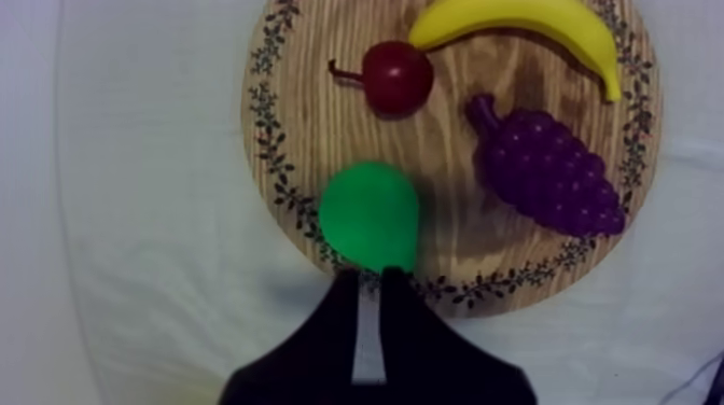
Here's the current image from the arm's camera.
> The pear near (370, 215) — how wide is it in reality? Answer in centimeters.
Just about 6.6 cm.
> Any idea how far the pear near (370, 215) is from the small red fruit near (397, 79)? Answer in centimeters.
It's about 8.8 cm.
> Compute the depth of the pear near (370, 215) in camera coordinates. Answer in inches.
Somewhere near 10.4 in.
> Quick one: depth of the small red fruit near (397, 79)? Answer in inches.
Approximately 10.0 in.
